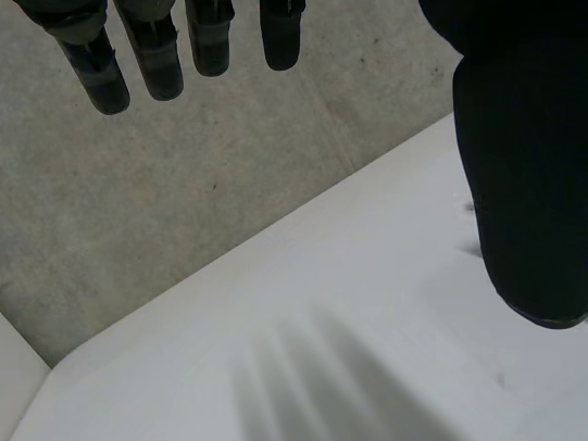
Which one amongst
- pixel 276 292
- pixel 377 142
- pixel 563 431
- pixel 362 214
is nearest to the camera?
pixel 563 431

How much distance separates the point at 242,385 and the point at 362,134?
1.637 feet

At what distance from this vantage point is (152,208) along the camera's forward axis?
651mm

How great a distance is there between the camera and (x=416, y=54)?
71.2cm

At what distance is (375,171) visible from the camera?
663mm

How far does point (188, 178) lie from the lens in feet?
2.155

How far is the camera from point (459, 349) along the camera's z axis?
0.783 ft

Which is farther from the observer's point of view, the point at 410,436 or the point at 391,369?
the point at 391,369

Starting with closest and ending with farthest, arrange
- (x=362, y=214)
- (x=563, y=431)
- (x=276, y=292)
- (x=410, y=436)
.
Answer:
(x=563, y=431) → (x=410, y=436) → (x=276, y=292) → (x=362, y=214)

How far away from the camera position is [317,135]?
0.694 m

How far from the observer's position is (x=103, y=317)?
25.92 inches

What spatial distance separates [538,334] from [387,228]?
234 mm

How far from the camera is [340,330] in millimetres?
320

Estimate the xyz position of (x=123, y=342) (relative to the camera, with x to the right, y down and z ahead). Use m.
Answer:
(-0.226, 0.162, 0.560)

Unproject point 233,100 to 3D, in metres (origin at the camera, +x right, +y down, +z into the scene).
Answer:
(-0.093, -0.183, 0.654)

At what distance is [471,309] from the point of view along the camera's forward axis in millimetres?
265

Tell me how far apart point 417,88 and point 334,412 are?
61.2 centimetres

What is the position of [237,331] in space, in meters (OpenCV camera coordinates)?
(-0.055, 0.108, 0.411)

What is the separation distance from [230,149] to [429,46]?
37.5cm

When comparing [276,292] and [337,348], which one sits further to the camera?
[276,292]

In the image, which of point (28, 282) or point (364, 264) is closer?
point (364, 264)

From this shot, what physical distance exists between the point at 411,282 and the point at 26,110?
0.566m

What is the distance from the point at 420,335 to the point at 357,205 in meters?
0.306
